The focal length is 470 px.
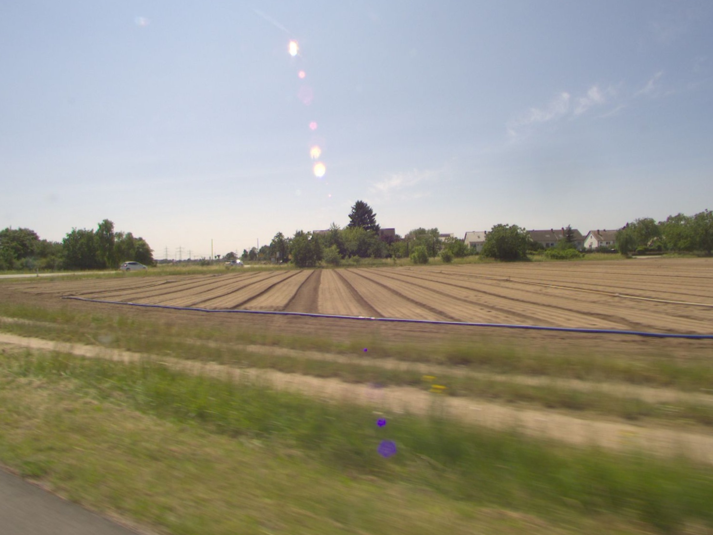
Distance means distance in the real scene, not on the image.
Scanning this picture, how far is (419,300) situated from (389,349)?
11.4 metres

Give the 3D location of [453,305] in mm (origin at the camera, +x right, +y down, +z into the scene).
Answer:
(3530, 1330, 17407)

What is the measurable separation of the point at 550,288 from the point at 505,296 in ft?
19.3

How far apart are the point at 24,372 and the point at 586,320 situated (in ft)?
40.6

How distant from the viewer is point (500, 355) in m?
7.45

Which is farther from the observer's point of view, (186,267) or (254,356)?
(186,267)

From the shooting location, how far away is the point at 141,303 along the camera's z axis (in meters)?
19.7

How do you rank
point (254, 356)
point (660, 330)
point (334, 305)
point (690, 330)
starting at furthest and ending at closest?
point (334, 305), point (660, 330), point (690, 330), point (254, 356)

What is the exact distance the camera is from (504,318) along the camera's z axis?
1320 cm

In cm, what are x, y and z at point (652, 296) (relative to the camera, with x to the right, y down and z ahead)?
(1171, 110, 1899)

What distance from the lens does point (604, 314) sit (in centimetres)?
1350

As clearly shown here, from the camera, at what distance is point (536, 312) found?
47.5 ft

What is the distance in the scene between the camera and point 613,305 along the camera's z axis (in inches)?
642

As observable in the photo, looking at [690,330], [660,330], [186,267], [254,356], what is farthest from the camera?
[186,267]

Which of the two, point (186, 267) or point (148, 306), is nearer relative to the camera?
point (148, 306)

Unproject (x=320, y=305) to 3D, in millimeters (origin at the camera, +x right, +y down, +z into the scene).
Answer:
(-1368, 1375, 17648)

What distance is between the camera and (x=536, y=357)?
7.18 meters

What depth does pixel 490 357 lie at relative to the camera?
7.57 metres

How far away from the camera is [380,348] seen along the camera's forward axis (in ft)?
27.9

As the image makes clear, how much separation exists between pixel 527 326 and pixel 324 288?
1759 centimetres

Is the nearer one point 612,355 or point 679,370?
point 679,370

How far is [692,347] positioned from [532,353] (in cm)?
380

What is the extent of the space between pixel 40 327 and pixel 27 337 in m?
0.37
